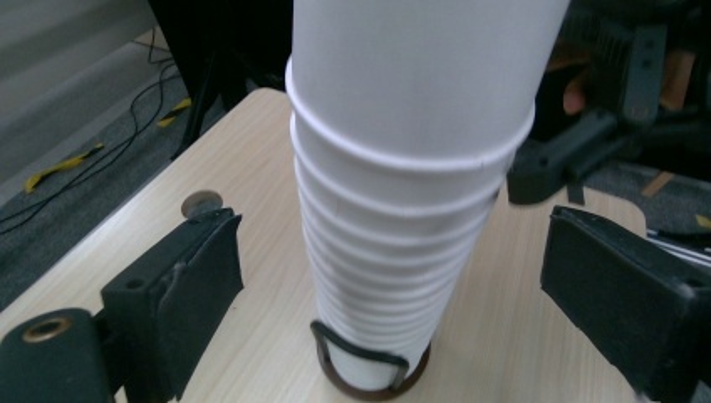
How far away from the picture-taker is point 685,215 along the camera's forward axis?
1283 mm

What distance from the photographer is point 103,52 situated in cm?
138.4

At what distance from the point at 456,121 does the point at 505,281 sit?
35.4 centimetres

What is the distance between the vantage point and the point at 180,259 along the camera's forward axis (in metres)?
0.070

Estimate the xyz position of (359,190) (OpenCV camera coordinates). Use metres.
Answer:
(0.002, -0.003, 0.118)

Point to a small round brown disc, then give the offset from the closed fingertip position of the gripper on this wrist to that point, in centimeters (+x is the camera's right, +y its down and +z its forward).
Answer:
[202, 202], offset (-20.1, -0.5, 34.2)

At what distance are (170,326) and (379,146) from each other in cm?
6.8

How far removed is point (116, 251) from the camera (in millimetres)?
404

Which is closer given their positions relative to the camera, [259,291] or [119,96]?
[259,291]

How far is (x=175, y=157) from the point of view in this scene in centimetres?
138.9

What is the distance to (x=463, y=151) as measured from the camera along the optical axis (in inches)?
4.14

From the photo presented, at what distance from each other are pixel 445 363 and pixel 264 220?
0.254 meters

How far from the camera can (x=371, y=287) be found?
16.2 cm

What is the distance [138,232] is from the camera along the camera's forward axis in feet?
1.382

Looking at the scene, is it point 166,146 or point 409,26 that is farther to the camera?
point 166,146

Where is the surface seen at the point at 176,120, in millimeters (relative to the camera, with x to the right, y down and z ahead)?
(-766, -349, 1565)

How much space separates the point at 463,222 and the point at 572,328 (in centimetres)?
32.8

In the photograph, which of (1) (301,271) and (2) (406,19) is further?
(1) (301,271)
